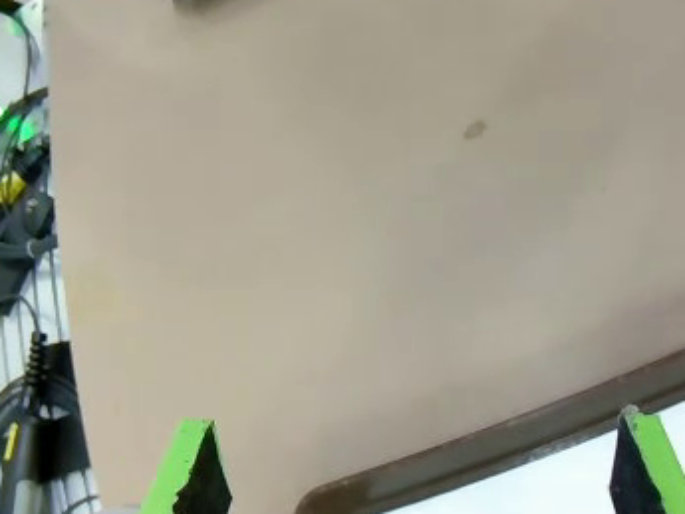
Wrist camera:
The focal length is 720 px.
Input: Camera-wise, the spot at (187, 207) or the spot at (296, 513), which is closer?
Output: The spot at (296, 513).
Input: How far is the spot at (330, 100) from me, looking through this camera? Use inches.
Output: Approximately 18.7 in.
Input: How far away from the viewer does the spot at (96, 473) sit? Use inches.
Output: Approximately 18.7 in.
Input: the depth at the spot at (404, 243)? Use inches.
Output: Approximately 17.0 in.
Input: What depth would a depth sensor at the camera report for the spot at (274, 328)? Use inches.
Output: Approximately 17.8 in.
Input: What distance is the spot at (396, 370) from the camera at? Use inches.
Output: Approximately 16.4 in.
